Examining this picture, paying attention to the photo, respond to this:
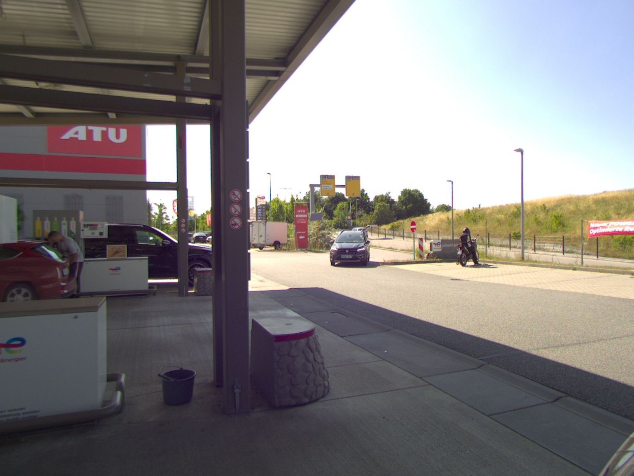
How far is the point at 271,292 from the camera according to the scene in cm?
1059

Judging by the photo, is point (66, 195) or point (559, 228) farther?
point (559, 228)

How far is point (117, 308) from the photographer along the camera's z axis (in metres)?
8.23

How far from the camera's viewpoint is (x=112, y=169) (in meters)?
27.3

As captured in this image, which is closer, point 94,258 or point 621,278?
point 94,258

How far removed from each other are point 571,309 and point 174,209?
71.2m

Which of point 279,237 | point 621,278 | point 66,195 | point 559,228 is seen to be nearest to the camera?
point 621,278

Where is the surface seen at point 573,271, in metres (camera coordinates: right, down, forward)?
(9.18, 1.15, 14.66)

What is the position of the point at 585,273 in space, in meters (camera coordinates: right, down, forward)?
(9.24, 1.18, 14.09)

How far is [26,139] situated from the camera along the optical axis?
2542cm

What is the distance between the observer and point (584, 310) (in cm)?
775

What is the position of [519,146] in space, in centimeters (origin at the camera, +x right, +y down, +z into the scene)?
(926, -403, 1864)

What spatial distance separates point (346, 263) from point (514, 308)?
12110 millimetres

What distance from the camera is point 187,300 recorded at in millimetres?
9275

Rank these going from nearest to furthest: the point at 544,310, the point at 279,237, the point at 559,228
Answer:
the point at 544,310
the point at 279,237
the point at 559,228

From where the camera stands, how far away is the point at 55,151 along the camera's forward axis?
85.4 ft

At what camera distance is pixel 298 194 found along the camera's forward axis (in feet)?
139

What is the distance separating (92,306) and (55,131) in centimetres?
2257

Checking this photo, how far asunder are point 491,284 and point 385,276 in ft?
12.6

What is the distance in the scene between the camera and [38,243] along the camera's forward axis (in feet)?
24.1

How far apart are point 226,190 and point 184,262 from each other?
29.4 feet

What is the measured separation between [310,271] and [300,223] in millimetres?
17739

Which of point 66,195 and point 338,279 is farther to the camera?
point 66,195
